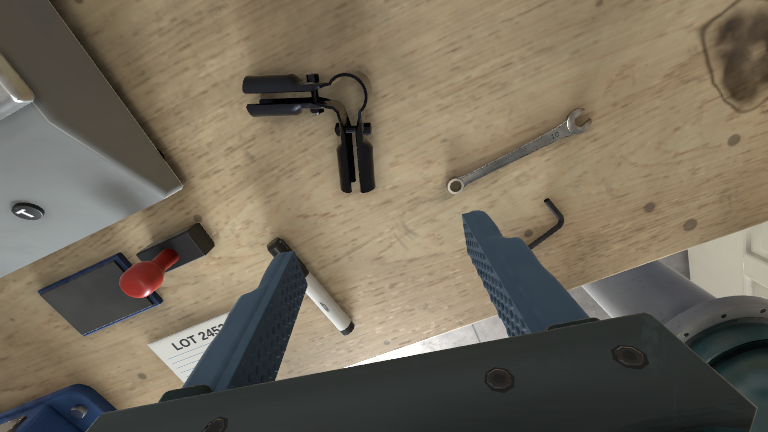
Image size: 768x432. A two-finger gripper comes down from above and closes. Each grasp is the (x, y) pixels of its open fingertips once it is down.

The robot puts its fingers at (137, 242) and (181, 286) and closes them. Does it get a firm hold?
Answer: Yes

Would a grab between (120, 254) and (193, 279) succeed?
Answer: Yes

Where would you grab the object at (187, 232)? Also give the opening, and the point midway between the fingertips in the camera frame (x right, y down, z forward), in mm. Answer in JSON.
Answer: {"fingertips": [[137, 245], [173, 287]], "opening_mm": 48, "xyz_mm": [-207, 46, 297]}

